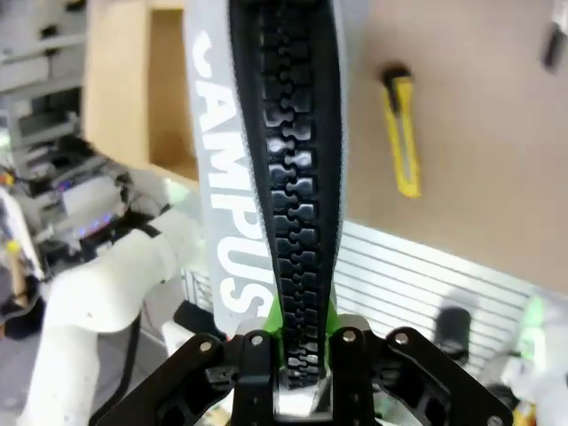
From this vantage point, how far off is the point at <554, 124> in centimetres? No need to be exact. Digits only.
25
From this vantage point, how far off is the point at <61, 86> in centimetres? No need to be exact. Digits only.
155
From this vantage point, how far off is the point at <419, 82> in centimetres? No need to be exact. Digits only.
30
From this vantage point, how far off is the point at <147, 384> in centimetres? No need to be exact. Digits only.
9
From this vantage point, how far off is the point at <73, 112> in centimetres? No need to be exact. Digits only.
173
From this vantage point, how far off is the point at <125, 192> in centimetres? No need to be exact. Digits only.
238
